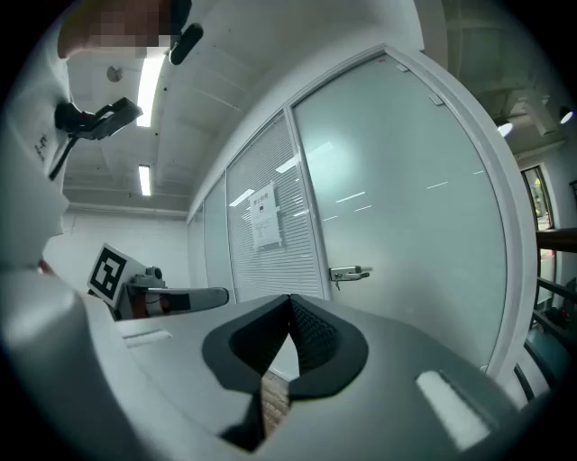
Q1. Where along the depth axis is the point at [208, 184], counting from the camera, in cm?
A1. 215.5 cm

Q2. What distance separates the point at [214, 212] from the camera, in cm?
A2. 189.1 cm

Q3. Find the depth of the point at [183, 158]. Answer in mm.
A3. 2609 mm

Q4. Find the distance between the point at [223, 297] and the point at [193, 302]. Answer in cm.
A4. 4.1 cm

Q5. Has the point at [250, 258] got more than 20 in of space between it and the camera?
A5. Yep

